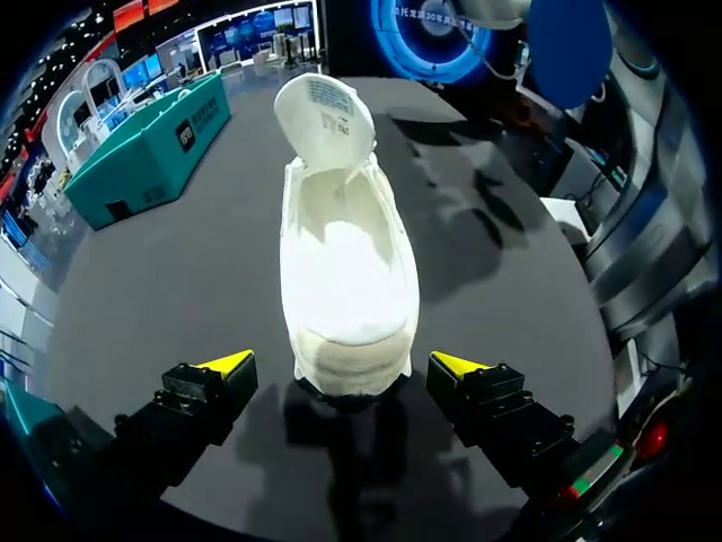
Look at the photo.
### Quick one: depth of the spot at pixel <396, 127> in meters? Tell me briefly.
Estimated at 0.406 m.

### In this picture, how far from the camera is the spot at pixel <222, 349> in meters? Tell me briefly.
Approximately 0.191 m.

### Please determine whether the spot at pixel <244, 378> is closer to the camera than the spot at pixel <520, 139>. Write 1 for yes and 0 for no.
1

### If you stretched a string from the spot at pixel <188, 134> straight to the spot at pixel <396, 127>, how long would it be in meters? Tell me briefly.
0.403 m or so.

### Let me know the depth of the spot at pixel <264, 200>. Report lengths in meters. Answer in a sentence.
That's 0.292 m.

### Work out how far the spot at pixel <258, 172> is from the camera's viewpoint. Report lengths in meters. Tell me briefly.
Estimated at 0.329 m.

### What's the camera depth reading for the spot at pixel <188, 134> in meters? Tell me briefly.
About 0.315 m from the camera.

